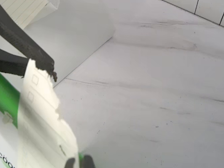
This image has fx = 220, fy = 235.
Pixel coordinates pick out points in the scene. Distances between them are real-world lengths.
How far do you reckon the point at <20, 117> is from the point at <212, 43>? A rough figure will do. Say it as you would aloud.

sixteen inches

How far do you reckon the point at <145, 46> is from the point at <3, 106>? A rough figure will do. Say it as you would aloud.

fourteen inches

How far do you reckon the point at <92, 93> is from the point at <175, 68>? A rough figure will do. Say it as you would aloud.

six inches

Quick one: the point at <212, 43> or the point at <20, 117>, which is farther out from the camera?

the point at <212, 43>

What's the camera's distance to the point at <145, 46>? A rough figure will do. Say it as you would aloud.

eighteen inches

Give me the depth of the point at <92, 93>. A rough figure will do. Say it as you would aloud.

sixteen inches

